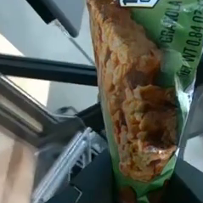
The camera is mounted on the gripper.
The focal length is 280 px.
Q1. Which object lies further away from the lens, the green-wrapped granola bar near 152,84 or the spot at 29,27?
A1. The more distant is the spot at 29,27.

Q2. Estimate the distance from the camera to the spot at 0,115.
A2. I'd estimate 16.6 inches.

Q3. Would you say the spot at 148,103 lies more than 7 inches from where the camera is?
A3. nope

